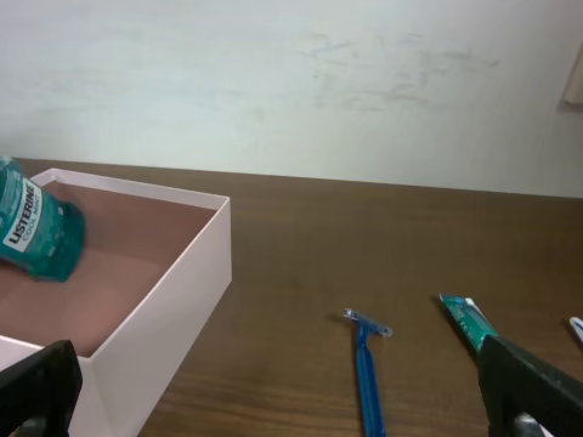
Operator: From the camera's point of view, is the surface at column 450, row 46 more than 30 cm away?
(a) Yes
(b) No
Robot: a
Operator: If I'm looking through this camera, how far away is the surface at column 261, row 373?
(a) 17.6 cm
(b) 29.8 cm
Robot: b
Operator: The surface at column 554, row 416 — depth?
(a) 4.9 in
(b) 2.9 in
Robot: b
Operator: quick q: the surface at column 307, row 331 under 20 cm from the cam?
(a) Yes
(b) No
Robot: b
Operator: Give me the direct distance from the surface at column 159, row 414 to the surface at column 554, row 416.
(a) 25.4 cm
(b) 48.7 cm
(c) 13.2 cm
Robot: a
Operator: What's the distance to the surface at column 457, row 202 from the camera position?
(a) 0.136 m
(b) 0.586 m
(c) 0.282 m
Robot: b
